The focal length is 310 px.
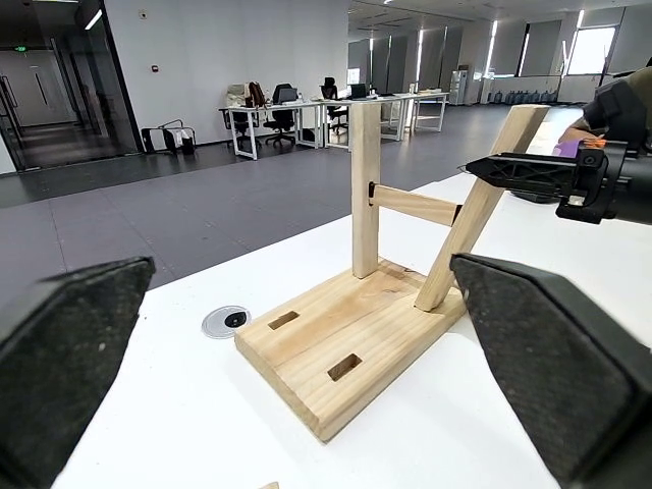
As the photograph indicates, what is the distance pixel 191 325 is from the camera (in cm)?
39.2

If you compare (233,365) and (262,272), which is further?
(262,272)

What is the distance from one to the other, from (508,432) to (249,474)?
21.2cm

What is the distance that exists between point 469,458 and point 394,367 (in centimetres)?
8.8

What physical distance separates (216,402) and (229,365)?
0.145 feet

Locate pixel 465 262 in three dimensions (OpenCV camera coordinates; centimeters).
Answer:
(3.9, 0.1, 8.7)

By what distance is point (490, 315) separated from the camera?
0.077 metres

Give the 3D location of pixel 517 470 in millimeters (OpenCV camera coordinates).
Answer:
(144, 159, 231)

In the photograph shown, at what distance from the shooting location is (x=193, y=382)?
0.314 meters

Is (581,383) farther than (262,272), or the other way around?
(262,272)

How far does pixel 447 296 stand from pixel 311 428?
0.726 ft

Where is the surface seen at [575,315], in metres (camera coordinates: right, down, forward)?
(0.045, 0.010, 0.055)

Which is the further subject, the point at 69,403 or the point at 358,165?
the point at 358,165

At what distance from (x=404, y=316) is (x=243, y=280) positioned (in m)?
0.253

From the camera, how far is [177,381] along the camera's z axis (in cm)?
31.6

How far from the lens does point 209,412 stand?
0.934 ft

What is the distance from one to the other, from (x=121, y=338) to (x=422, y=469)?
24.2 centimetres

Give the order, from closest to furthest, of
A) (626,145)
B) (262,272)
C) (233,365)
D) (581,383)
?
(581,383) → (626,145) → (233,365) → (262,272)

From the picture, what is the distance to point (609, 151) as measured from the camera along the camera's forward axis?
23.1cm

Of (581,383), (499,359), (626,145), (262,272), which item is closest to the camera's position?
(581,383)

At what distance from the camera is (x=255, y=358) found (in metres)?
0.318

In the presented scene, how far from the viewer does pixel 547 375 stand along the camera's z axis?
60 millimetres

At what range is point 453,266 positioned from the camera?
9.3 centimetres
